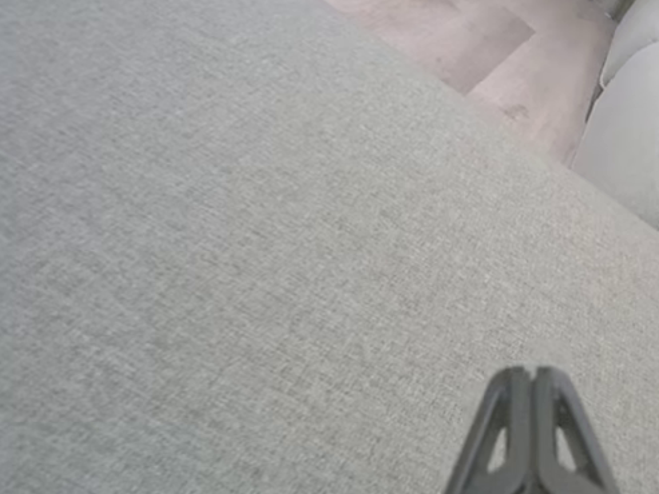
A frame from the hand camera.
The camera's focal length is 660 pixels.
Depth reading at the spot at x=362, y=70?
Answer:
about 377 mm
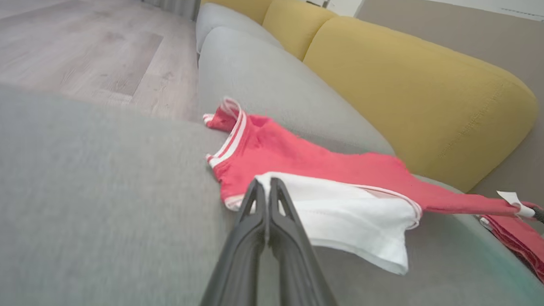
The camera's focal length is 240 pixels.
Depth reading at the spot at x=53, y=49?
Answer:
about 1061 mm
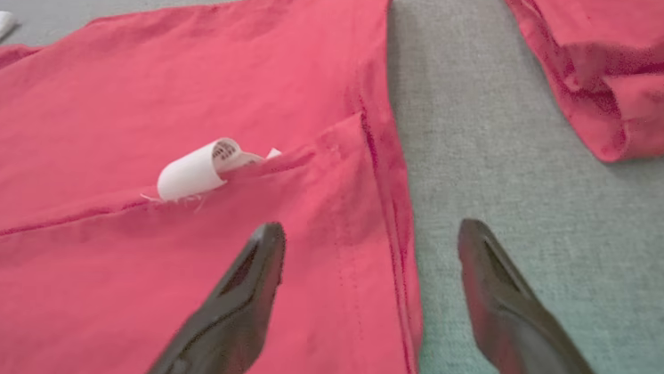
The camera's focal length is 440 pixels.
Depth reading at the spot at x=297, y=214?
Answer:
about 150 mm
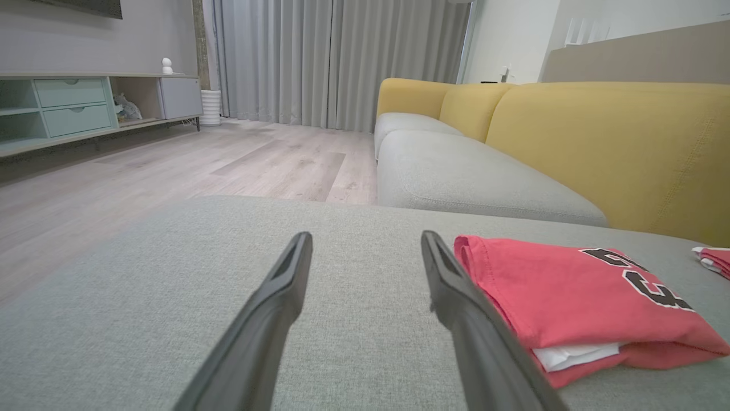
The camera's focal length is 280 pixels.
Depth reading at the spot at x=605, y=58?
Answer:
about 1169 mm
